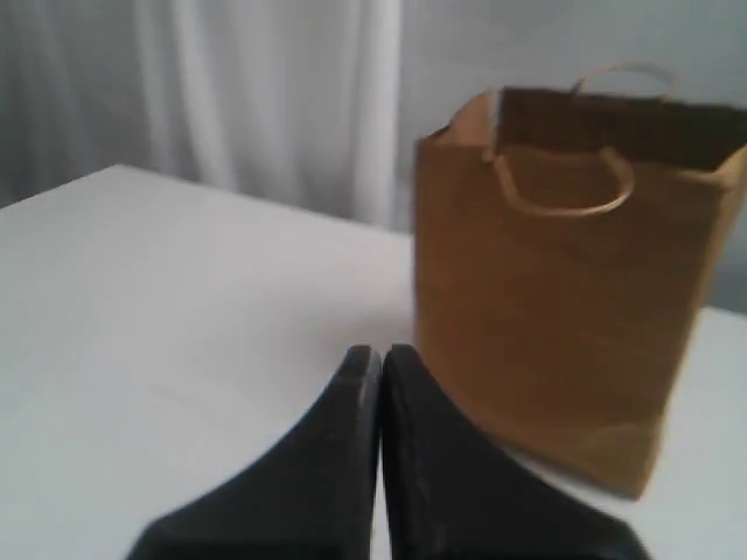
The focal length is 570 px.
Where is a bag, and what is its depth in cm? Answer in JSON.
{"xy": [572, 226], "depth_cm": 37.5}
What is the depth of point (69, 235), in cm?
91.4
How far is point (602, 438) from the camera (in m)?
0.42
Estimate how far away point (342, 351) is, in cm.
63.8
